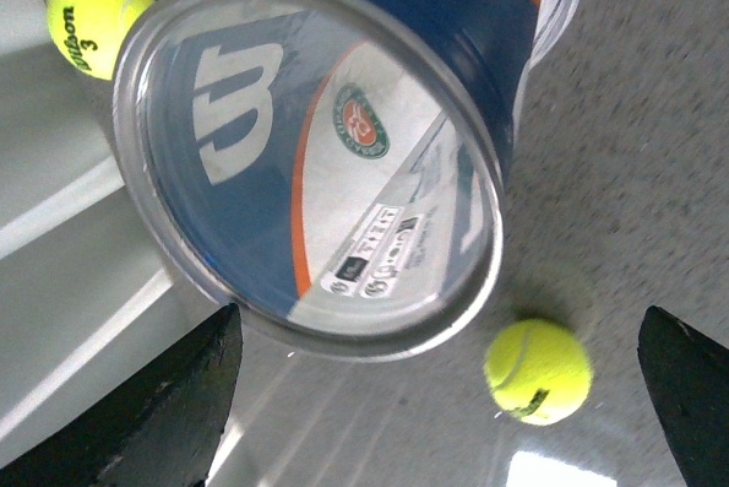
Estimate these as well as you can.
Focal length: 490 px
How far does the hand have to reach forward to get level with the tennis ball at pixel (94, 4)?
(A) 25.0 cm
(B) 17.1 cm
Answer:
A
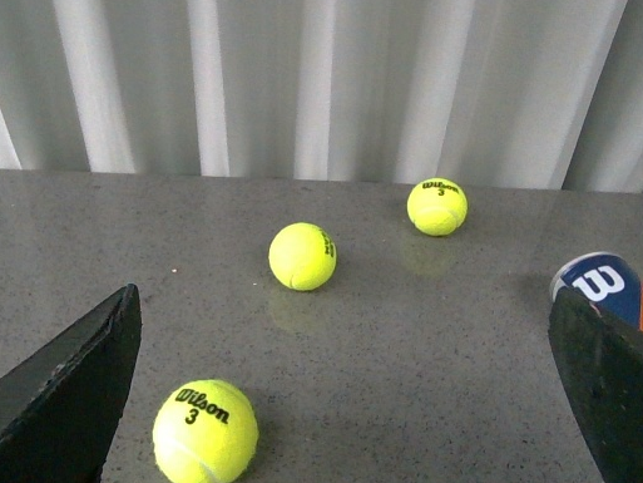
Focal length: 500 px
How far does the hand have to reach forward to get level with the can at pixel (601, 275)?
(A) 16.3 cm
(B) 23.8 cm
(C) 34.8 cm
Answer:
B
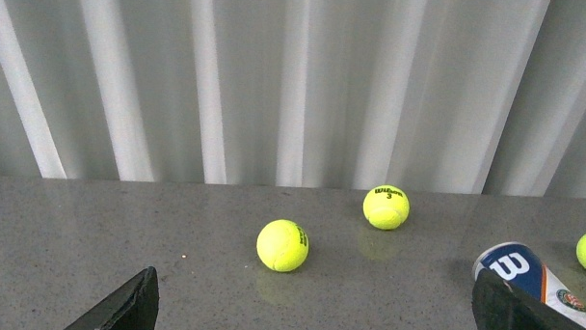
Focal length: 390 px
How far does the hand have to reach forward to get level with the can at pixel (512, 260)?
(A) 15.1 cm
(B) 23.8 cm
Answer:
B
